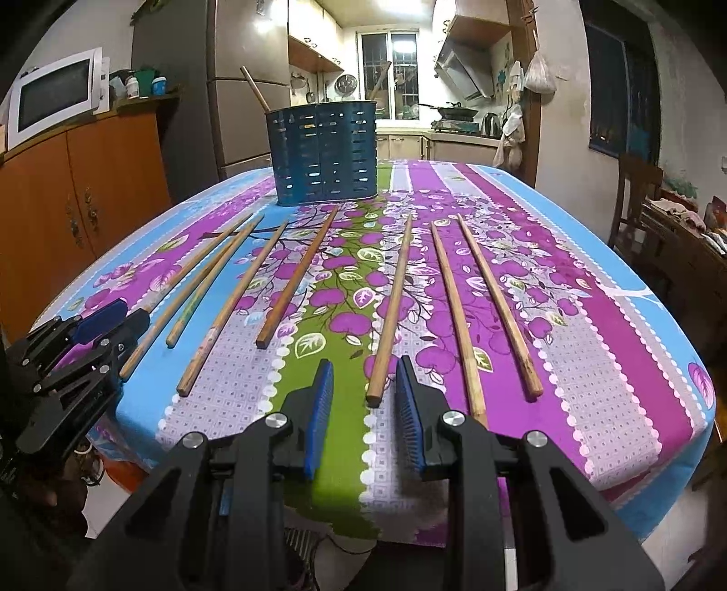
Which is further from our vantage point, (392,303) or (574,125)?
(574,125)

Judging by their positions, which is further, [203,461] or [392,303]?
[392,303]

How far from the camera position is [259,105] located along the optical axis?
905 mm

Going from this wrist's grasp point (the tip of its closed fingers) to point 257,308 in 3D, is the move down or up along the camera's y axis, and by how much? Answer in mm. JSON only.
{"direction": "up", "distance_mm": 31}

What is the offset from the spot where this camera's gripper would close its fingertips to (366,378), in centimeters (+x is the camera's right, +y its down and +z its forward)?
(-0.1, 0.1, 0.2)

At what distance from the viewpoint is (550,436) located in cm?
9.3

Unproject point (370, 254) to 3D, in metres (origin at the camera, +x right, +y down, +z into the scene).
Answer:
(0.004, -0.038, 0.233)

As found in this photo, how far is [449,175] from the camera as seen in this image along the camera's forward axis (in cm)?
53.0

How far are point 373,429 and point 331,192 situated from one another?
0.326m

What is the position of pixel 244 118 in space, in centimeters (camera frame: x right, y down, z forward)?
(-47.4, -71.1, 84.9)

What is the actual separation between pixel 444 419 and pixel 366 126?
0.353m

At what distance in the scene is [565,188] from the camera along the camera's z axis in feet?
3.973

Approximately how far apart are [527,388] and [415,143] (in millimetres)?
3198

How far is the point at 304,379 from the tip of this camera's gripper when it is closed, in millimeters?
31

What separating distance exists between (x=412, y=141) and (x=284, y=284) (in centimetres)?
312.5

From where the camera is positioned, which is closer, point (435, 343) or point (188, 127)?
point (435, 343)

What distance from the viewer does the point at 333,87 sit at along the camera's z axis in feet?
9.037

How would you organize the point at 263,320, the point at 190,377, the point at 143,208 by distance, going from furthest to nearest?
the point at 143,208 → the point at 263,320 → the point at 190,377

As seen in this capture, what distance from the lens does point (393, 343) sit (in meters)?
0.144

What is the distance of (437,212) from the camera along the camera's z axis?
0.318m

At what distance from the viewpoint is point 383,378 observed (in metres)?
0.125

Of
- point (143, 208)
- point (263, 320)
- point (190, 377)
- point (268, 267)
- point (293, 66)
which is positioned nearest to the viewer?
point (190, 377)

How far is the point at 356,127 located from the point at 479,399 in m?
0.336

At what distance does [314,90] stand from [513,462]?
3.761m

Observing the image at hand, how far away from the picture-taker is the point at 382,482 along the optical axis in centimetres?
8.8

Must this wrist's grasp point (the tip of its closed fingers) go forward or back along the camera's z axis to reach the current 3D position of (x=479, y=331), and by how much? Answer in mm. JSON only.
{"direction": "forward", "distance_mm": 23}

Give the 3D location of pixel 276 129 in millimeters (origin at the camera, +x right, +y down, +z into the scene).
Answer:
(-117, -226, 307)
